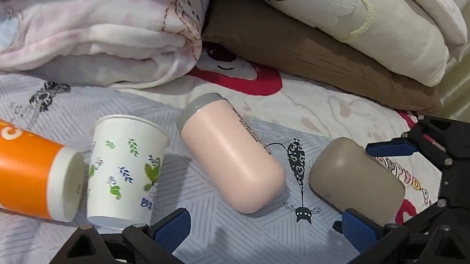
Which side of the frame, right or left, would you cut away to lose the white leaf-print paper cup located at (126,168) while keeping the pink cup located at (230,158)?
left
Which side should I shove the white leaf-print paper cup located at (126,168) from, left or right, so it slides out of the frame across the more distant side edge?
left
